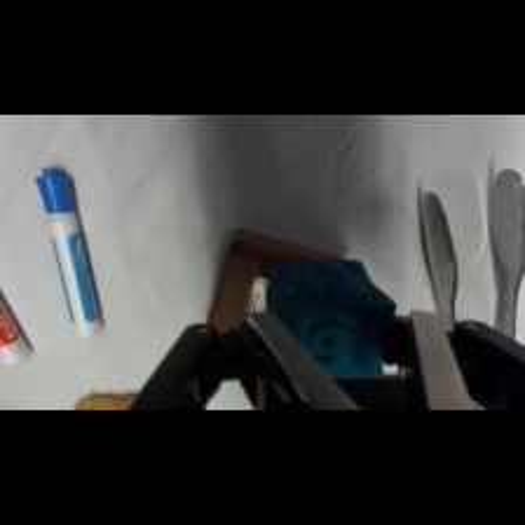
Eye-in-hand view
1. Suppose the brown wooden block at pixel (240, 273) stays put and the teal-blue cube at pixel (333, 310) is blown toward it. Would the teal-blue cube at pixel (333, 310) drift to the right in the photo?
no
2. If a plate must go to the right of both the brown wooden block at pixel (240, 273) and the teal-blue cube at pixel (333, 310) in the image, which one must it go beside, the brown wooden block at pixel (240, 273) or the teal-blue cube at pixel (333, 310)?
the teal-blue cube
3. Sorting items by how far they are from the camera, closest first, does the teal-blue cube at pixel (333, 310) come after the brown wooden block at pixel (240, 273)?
no
